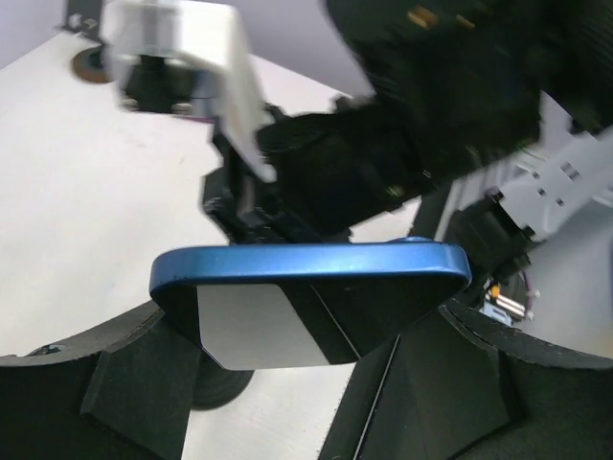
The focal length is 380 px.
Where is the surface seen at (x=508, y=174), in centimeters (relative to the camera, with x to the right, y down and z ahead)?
(33.4, -10.2, 62.5)

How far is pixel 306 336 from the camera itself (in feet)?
0.383

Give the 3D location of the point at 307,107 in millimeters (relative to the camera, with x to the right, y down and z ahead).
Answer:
(-2, -221, 648)

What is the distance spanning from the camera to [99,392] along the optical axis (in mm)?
69

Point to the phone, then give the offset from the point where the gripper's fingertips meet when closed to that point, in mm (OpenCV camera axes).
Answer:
(306, 269), offset (1, -10, -71)

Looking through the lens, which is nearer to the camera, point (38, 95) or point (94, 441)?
point (94, 441)

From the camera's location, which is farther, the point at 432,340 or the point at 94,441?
the point at 432,340

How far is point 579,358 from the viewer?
6.5 centimetres

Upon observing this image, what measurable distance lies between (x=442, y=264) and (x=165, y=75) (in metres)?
0.107

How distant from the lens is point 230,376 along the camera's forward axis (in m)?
0.399

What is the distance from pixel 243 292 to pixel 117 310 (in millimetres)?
412

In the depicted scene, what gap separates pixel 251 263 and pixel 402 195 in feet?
0.364

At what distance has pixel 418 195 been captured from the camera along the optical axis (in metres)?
0.174

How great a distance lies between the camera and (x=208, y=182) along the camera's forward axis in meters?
0.162

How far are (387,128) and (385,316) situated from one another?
90 millimetres

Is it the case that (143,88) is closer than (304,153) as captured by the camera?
Yes

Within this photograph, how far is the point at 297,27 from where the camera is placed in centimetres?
67.4

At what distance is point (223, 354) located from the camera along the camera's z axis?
13.2cm
